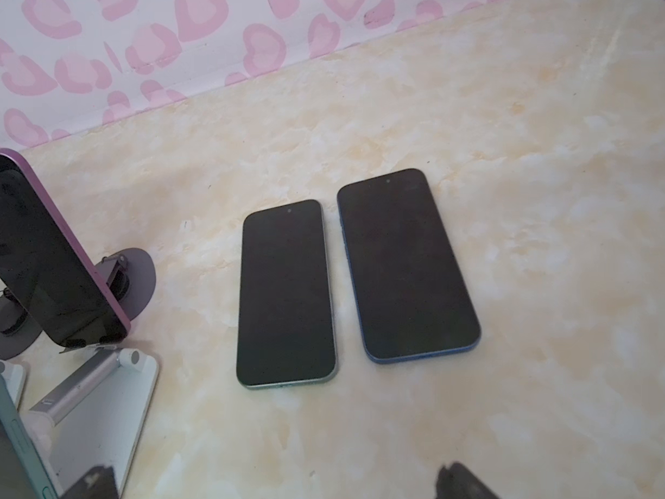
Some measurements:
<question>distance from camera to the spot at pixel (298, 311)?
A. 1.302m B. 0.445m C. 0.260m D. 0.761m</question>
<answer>C. 0.260m</answer>
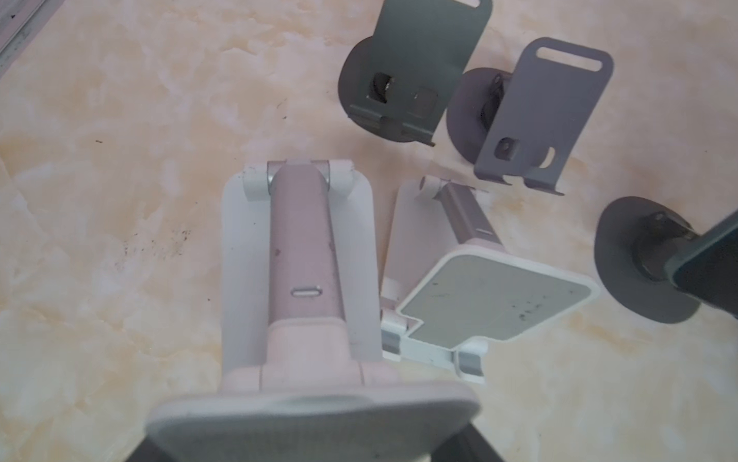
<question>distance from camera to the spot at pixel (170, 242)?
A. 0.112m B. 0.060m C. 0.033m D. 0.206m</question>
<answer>D. 0.206m</answer>
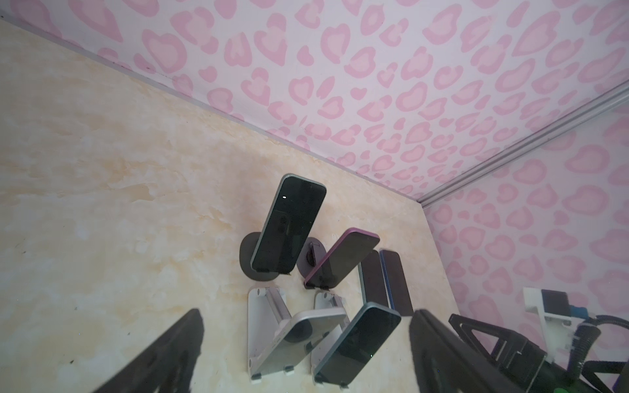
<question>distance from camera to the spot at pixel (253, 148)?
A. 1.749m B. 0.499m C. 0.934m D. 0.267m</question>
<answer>B. 0.499m</answer>
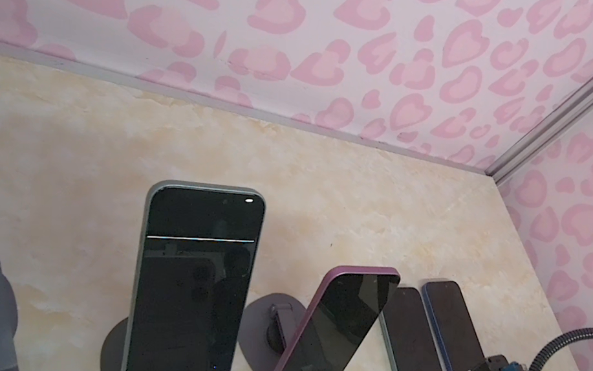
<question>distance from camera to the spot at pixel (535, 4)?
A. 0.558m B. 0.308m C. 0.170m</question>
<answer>A. 0.558m</answer>
